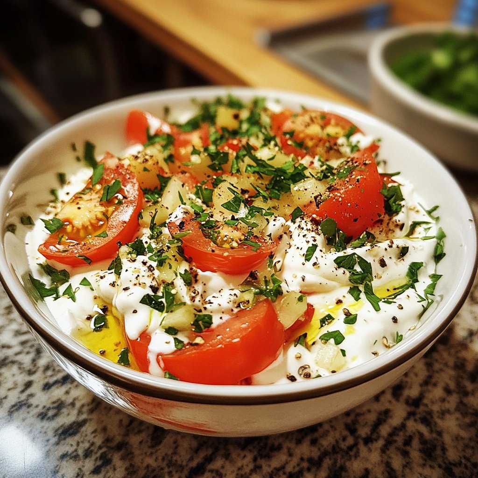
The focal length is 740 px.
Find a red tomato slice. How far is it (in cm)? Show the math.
Pixel: (230, 348)
Opposite edges: (173, 374), (282, 325)
Size in the image = √((282 - 173)² + (374 - 325)²) = 120 px
Physical size ≈ 4.4 cm
Depth = focal length · physical size / size in the image = 740 · 4.4 / 120 = 27.1 cm
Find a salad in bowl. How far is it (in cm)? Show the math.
Pixel: (236, 246)
Opposite edges: (30, 249), (443, 246)
Size in the image = √((443 - 30)² + (249 - 246)²) = 413 px
Physical size ≈ 17.5 cm
Depth = focal length · physical size / size in the image = 740 · 17.5 / 413 = 31.4 cm
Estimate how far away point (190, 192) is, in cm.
34.3
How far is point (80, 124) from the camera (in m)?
0.38
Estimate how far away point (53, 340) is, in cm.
26.3
